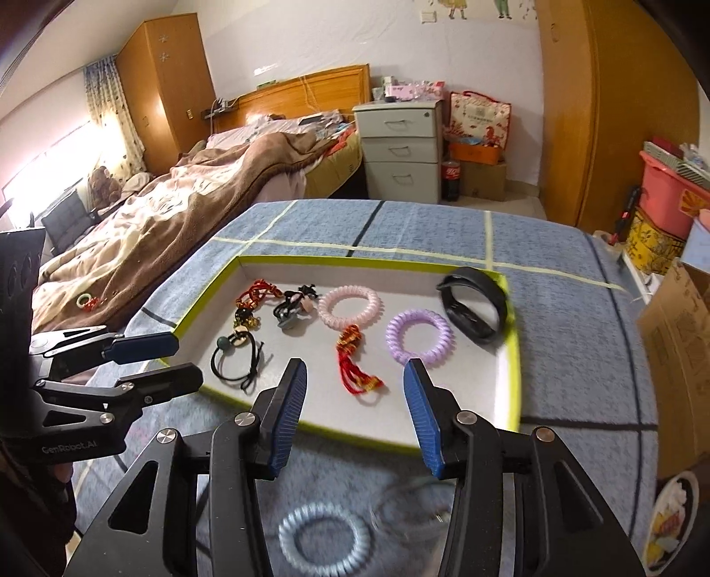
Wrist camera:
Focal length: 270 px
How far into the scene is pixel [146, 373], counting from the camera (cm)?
Estimated at 11.3 centimeters.
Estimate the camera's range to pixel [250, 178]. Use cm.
73.5 centimeters.
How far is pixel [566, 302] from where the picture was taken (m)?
About 0.207 meters from the camera.
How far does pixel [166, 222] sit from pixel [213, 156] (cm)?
Close to 104.0 centimeters.
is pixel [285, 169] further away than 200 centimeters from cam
No
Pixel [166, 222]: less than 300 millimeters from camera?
No
